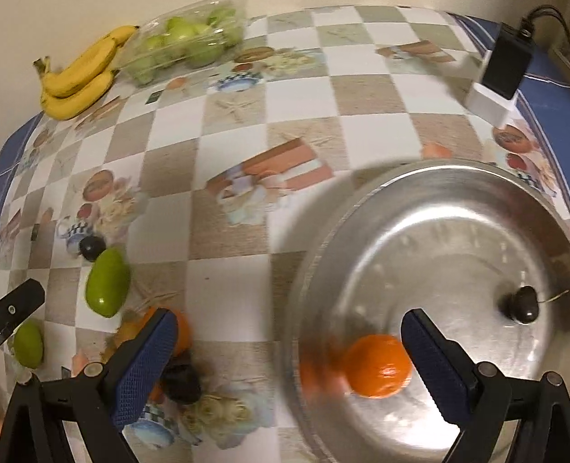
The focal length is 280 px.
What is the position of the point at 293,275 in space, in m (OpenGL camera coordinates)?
(0.006, -0.031, -0.191)

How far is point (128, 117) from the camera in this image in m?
0.294

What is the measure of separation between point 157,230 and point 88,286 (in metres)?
0.078

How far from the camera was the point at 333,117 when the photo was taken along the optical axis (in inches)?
9.26

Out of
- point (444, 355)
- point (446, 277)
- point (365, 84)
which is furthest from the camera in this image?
point (365, 84)

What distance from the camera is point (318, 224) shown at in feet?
0.659

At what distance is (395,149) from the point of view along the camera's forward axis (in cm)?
21.3

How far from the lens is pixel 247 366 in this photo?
17.3cm

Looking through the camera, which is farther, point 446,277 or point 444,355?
point 446,277

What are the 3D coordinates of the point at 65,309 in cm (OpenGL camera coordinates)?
(-23.0, -8.0, -21.3)

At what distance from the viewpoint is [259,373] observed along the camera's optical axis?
0.170 m

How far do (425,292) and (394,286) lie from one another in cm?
2.3

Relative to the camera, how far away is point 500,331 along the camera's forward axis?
147mm

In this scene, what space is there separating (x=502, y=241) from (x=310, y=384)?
177mm

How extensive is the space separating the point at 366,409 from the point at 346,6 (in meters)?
0.492

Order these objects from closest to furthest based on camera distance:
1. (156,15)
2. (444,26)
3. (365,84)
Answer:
(365,84) < (444,26) < (156,15)

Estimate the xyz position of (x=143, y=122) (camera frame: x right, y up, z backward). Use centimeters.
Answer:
(-16.9, 13.1, -28.2)

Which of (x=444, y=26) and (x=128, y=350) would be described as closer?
(x=128, y=350)

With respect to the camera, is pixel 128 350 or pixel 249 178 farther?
pixel 249 178

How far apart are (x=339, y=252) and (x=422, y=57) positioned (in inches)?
10.66

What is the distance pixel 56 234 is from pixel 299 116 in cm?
31.0

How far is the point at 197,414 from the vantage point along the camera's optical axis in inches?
6.42

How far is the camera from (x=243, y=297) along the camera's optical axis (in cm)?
19.1
